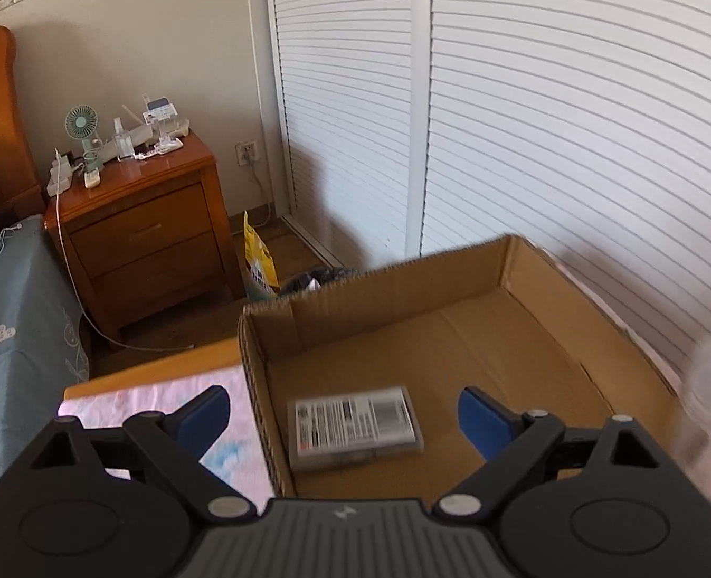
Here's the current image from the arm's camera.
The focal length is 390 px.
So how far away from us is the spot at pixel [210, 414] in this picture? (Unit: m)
0.119 m

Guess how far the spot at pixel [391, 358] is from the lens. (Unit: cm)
31.6 cm

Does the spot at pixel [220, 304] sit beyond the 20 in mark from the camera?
Yes

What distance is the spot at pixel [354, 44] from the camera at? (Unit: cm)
77.4 cm

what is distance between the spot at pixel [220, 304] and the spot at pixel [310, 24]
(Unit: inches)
34.8 in

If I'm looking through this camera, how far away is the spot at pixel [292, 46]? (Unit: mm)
1033 mm

